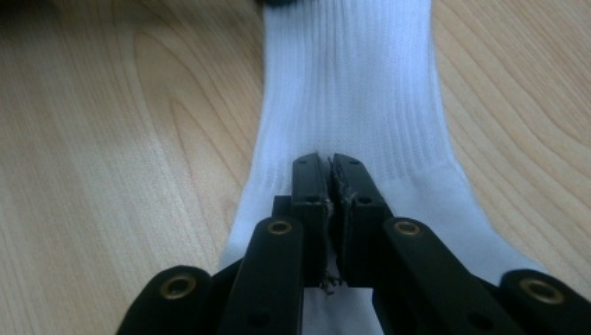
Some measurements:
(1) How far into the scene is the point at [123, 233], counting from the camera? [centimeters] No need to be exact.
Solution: 11 centimeters
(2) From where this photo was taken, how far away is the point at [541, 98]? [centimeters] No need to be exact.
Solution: 12 centimeters
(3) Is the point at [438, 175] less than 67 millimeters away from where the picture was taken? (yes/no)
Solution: No
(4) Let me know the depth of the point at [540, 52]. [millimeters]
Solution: 128 millimeters
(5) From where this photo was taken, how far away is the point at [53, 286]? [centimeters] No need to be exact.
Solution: 11 centimeters
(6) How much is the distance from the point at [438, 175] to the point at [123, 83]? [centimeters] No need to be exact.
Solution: 13 centimeters
